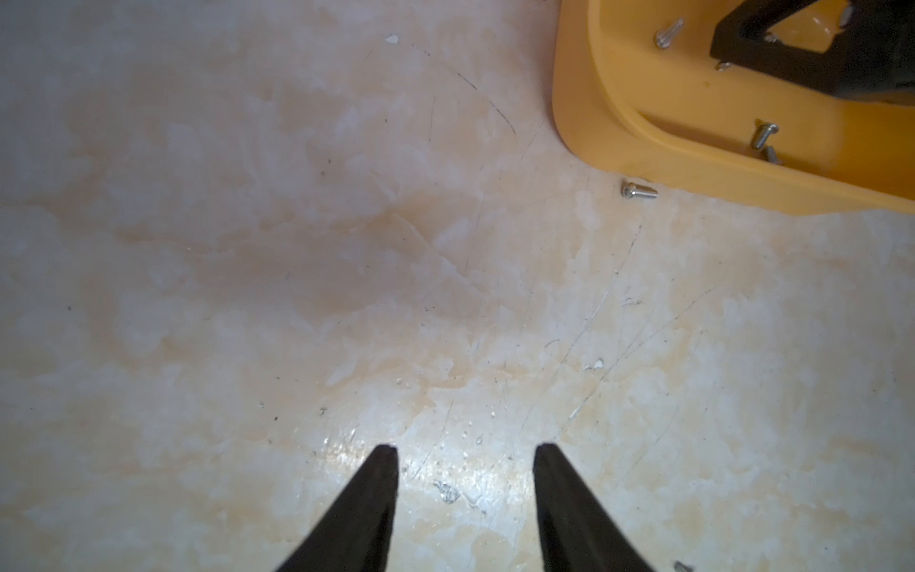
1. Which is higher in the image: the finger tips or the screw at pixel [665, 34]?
the screw at pixel [665, 34]
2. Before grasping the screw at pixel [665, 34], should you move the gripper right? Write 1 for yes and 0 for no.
1
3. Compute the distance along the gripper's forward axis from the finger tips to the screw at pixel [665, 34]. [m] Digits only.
0.193
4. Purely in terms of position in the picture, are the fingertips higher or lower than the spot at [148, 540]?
higher
